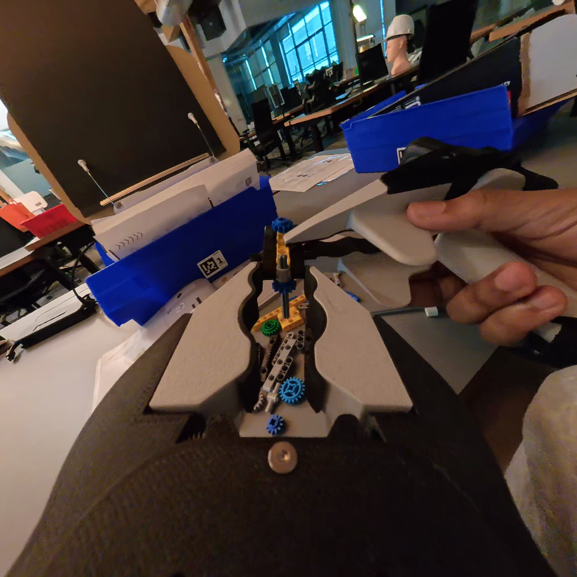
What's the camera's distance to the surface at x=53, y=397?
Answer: 31 centimeters.
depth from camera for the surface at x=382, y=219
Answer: 14 centimeters.
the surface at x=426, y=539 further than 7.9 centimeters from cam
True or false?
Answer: False.
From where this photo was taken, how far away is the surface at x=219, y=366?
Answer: 7 centimeters.
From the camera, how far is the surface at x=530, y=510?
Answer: 11 centimeters.
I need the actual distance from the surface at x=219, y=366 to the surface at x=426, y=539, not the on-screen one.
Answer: 6 centimeters.
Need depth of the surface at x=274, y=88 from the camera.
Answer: 387 centimeters.
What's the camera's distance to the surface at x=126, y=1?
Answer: 45 centimeters.
